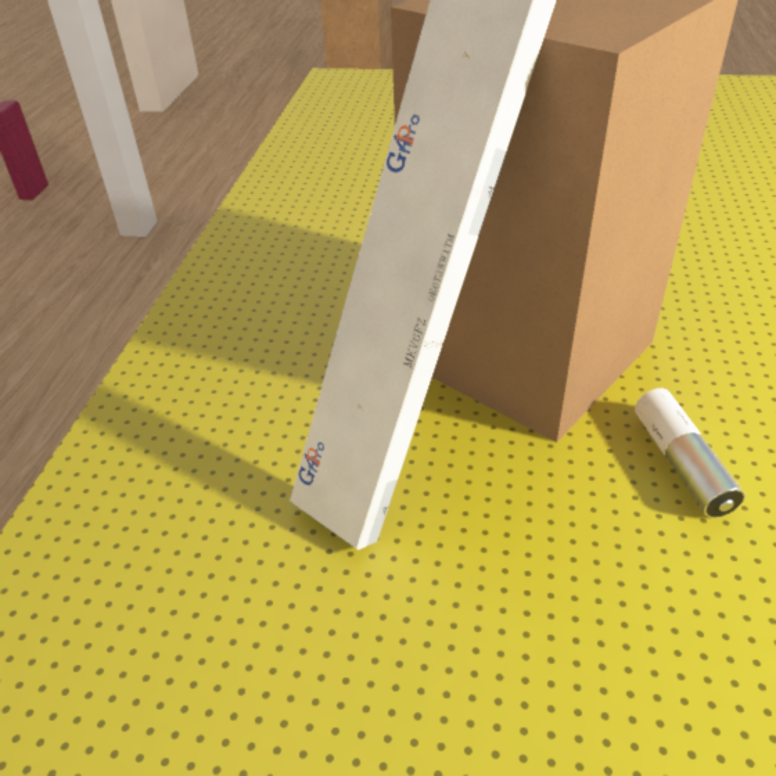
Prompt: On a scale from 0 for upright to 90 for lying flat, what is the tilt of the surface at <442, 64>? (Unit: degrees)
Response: 29

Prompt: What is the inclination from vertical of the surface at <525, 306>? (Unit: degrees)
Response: 0

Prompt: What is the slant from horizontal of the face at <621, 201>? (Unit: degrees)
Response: 90

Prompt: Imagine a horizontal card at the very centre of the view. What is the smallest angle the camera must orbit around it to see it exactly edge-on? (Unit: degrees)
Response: 42

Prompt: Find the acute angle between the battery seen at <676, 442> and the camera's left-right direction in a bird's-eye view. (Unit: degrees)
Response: 78

